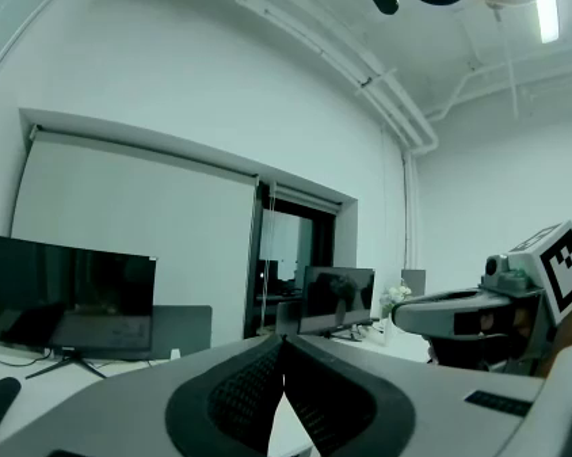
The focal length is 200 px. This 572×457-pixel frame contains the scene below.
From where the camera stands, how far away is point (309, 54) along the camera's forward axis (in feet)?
5.142

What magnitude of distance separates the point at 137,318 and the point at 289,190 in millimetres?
1233

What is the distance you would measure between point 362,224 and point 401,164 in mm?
1397

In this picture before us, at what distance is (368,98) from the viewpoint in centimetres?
176.5

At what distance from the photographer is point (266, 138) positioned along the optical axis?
1231 millimetres

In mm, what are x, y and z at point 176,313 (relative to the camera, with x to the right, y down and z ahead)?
(-476, 370, 783)

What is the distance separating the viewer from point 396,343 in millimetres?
1141

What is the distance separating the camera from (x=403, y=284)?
5.520 ft

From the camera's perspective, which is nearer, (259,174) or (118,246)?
(118,246)

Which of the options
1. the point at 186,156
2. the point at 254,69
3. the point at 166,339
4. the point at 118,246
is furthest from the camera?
the point at 254,69

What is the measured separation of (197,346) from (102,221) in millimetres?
764

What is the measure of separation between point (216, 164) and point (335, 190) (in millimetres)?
905

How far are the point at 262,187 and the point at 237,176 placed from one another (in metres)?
0.235

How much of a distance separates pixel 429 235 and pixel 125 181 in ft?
10.029

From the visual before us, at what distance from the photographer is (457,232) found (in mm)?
2067

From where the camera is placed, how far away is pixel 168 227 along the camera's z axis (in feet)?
3.256

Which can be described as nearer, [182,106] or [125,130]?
[125,130]

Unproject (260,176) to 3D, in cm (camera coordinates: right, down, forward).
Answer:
(-16.9, -35.0, 136.0)

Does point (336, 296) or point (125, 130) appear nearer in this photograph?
point (125, 130)

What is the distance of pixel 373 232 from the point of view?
72.92 inches

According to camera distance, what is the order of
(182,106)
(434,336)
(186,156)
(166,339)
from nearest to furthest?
(434,336) → (166,339) → (182,106) → (186,156)

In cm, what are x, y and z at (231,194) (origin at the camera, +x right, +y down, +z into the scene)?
(-33.6, -21.0, 122.4)

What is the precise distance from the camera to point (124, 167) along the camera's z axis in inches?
34.38
